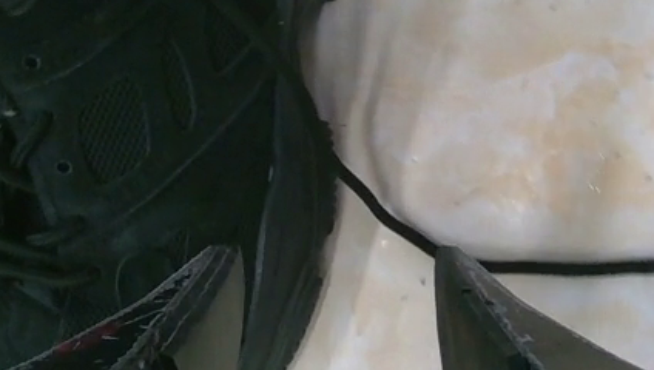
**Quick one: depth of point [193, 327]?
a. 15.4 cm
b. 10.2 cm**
b

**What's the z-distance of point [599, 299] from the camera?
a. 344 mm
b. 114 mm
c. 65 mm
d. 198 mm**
d

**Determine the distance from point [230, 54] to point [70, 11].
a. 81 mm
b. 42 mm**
b

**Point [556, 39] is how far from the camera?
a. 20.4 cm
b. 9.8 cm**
a

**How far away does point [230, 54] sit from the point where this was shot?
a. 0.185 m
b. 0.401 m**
a

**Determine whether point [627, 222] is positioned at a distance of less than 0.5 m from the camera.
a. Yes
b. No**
a

